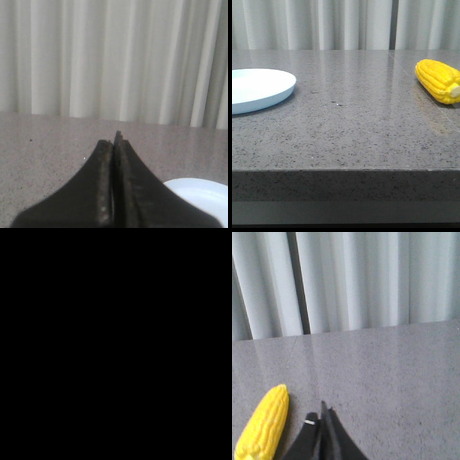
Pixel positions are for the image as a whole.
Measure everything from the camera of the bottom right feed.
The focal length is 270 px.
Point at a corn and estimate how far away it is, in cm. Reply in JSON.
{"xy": [263, 428], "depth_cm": 34.5}
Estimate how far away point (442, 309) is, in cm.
74.5
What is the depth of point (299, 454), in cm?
8.0
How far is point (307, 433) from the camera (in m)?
0.092
